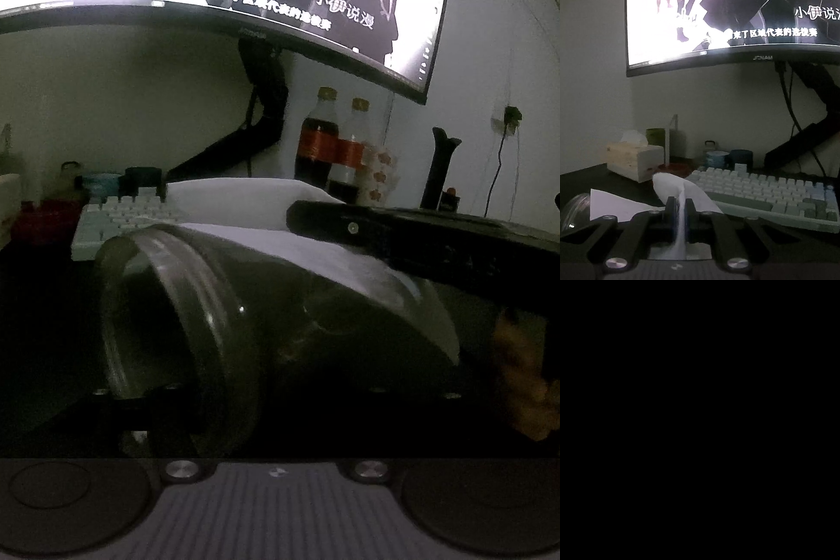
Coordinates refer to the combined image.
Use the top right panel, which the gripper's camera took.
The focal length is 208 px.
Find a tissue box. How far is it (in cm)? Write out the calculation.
Location: (634, 162)
Opposite edges: (632, 179), (636, 144)
Apparent span = √((636 - 632)² + (179 - 144)²) = 35 px
True span ≈ 8.6 cm
Depth = focal length · true span / apparent span = 208 · 8.6 / 35 = 51.1 cm
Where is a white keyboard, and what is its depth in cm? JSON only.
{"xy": [765, 195], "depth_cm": 33.1}
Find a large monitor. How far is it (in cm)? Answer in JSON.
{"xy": [762, 15], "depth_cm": 26.7}
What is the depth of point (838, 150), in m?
0.426
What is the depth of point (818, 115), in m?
0.452
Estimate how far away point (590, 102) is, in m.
0.967
